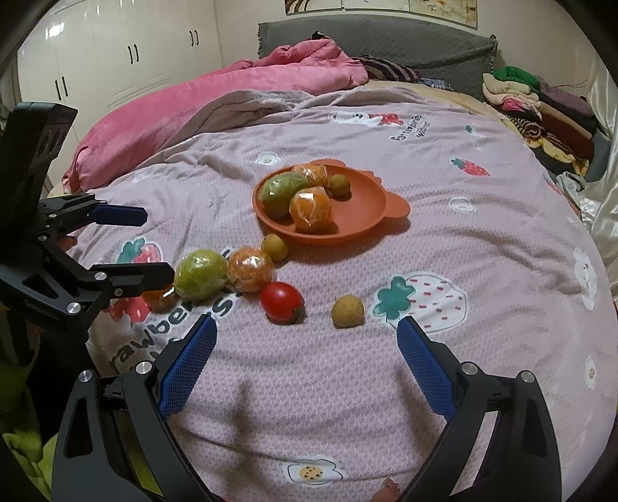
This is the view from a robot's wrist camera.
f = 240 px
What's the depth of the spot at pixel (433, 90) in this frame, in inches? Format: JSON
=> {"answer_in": 40.9}
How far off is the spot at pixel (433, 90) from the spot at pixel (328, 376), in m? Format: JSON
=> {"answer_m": 1.612}
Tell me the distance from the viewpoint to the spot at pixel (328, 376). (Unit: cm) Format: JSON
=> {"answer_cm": 13.4}
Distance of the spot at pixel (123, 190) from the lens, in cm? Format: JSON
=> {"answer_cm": 31.9}
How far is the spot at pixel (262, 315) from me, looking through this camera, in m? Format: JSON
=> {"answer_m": 0.176}
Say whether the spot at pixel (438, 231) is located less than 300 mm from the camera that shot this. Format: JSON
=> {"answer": true}
